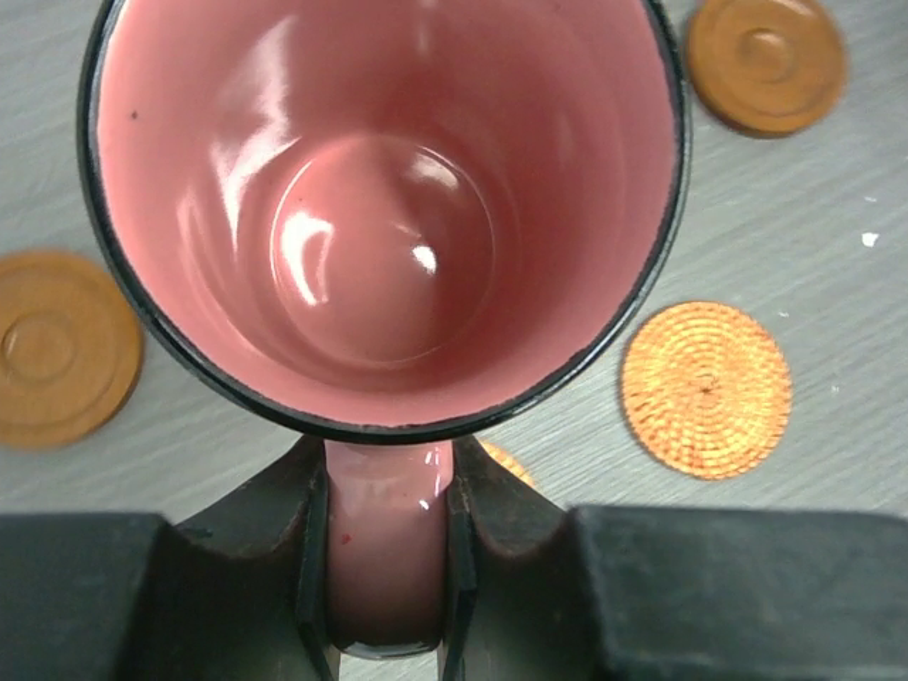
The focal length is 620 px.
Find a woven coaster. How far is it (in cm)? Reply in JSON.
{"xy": [705, 382], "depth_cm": 37.0}
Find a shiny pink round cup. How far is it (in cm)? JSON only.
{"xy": [383, 170], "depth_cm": 13.5}
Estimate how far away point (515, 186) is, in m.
0.124
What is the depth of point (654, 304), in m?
0.380
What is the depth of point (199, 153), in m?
0.107
